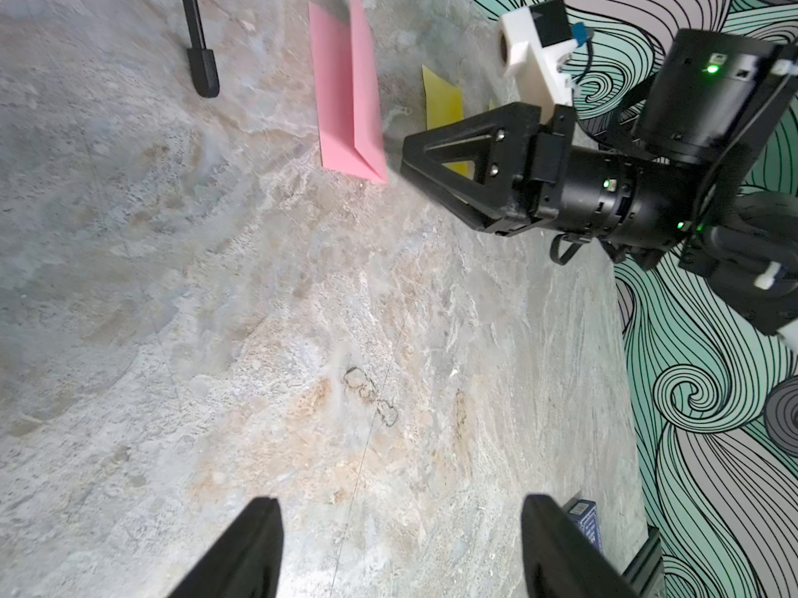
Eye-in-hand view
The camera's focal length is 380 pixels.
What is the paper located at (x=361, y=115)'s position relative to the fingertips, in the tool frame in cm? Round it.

left 3, up 8, forward 25

